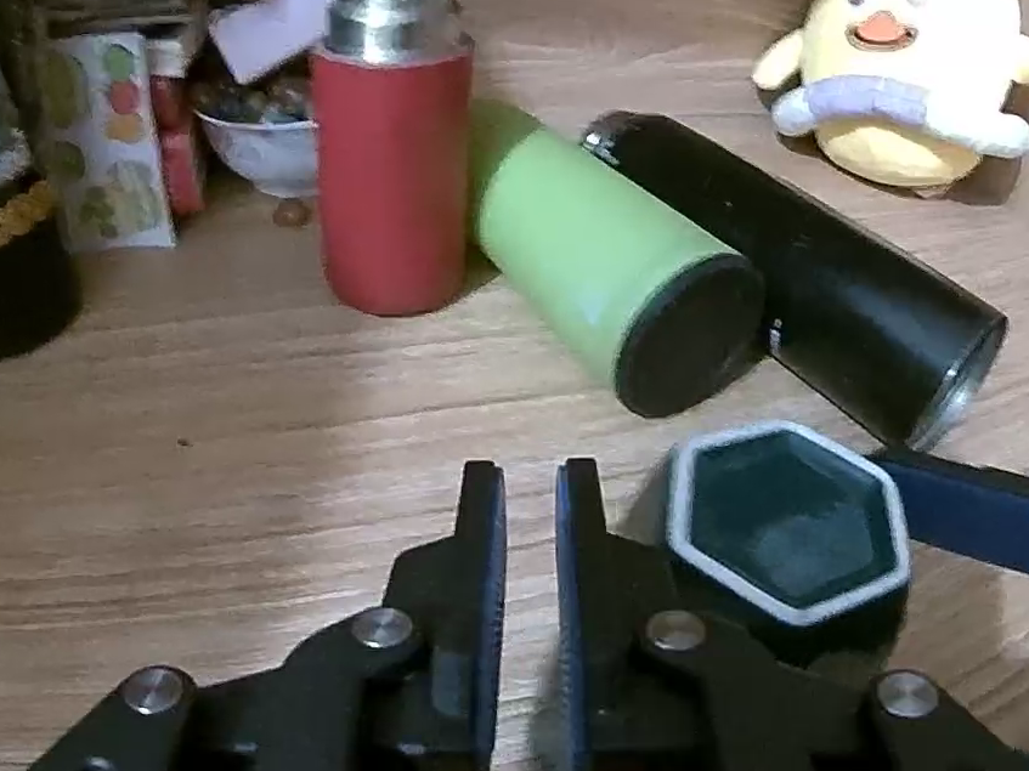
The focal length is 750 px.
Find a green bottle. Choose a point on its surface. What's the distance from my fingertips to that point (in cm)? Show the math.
Where the fingertips would meet: at (537, 492), depth ≈ 13.1 cm
Green bottle: at (635, 285), depth ≈ 23.2 cm
Forward = object depth − fingertip depth = 23.2 − 13.1 = 10.1 cm
Right of the fingertips ≈ 3.1 cm
Down from the fingertips ≈ -3.8 cm
Straight-line distance = √(forward² + right² + down²) = √(10.1² + 3.1² + (-3.8)²) = 11.2 cm
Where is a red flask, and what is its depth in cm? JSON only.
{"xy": [393, 61], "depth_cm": 24.0}
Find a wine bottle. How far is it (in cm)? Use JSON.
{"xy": [22, 292], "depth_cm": 24.0}
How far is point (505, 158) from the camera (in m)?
0.298
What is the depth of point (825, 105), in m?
0.414
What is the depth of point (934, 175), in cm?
41.3
